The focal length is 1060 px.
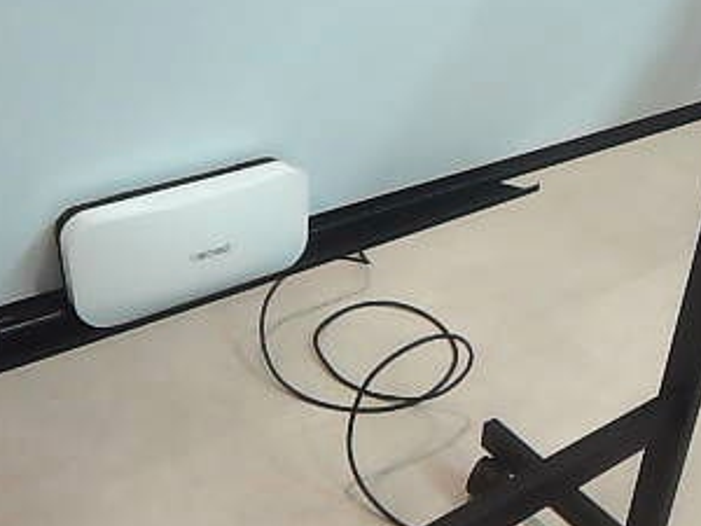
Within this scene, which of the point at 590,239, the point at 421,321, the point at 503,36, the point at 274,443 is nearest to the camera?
the point at 503,36

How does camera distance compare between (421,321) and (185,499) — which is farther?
(421,321)

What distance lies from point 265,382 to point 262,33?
1070 mm

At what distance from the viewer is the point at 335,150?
0.614 meters

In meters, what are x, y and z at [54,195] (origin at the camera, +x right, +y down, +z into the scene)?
(-0.139, -0.032, 0.529)

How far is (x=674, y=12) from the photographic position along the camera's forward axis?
734 millimetres

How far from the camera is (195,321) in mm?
1699

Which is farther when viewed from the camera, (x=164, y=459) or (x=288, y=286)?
(x=288, y=286)

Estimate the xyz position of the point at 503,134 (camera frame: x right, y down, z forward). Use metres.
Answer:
(0.100, -0.085, 0.689)

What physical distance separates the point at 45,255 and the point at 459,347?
45.82 inches

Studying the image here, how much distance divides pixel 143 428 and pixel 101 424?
0.058 m

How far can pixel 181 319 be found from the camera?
1.705 meters

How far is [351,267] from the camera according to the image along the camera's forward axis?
72.40 inches

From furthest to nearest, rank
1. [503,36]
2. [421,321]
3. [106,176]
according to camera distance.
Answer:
1. [421,321]
2. [503,36]
3. [106,176]

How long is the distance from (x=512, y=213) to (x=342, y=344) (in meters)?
0.530

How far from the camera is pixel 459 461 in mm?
1435

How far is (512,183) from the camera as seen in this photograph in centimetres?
71.6

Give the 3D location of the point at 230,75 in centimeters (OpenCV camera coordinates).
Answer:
(-6.0, -9.5, 55.1)

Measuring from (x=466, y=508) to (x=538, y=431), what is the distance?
60.6 centimetres

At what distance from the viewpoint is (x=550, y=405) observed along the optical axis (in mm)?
1533

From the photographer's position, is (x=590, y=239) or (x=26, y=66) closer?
(x=26, y=66)

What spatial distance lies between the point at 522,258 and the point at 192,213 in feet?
4.530

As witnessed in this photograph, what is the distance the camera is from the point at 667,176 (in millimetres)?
2153
